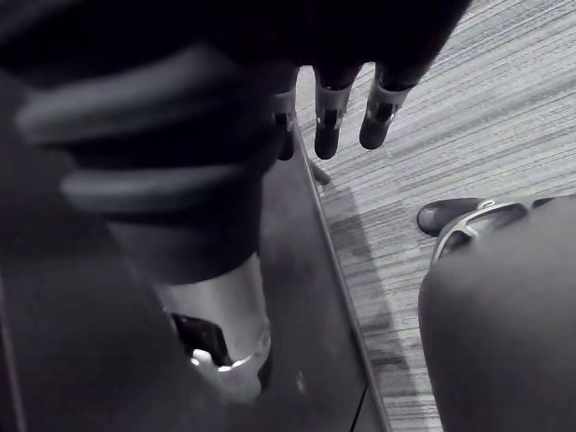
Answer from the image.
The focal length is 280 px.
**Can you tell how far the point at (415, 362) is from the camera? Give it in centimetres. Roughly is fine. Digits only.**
55

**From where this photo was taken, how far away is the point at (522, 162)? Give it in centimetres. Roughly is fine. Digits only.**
49

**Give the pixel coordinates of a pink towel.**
Not in frame.

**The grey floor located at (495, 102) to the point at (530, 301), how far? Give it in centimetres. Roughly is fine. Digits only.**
51

